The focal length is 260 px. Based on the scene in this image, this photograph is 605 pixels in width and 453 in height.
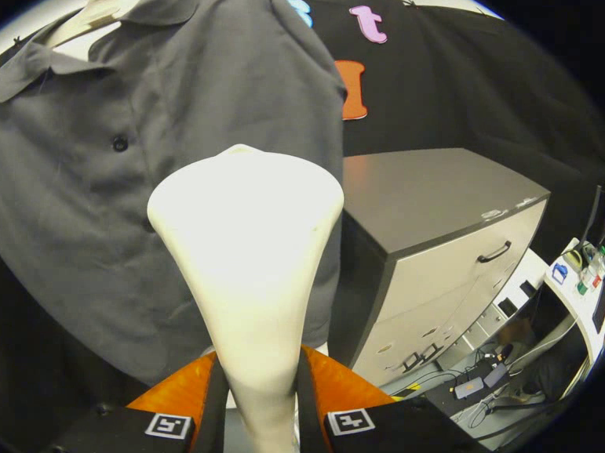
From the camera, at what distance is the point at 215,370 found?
0.330 ft

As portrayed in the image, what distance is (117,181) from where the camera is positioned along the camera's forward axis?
18.9cm

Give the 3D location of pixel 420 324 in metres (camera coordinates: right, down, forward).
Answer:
(0.248, 0.215, 0.445)

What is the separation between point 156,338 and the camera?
266 mm

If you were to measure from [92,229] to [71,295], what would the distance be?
0.104m

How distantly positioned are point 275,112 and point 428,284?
314 mm

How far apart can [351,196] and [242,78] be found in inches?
8.96

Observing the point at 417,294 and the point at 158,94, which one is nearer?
the point at 158,94

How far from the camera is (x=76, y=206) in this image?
0.179 m

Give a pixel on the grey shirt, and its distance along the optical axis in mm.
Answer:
(97, 191), 186 mm

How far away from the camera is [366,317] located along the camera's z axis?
0.332 meters

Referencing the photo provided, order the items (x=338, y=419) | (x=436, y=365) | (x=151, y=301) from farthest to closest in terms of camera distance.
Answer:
1. (x=436, y=365)
2. (x=151, y=301)
3. (x=338, y=419)

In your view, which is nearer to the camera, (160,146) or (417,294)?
(160,146)

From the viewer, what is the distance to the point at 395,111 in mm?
1040

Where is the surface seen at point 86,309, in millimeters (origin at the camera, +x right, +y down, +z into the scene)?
(-251, 108, 208)

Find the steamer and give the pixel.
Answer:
[246,269]

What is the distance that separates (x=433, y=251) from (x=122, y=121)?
1.157 feet

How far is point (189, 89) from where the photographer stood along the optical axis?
18.7cm

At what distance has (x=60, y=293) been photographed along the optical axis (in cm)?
18.7
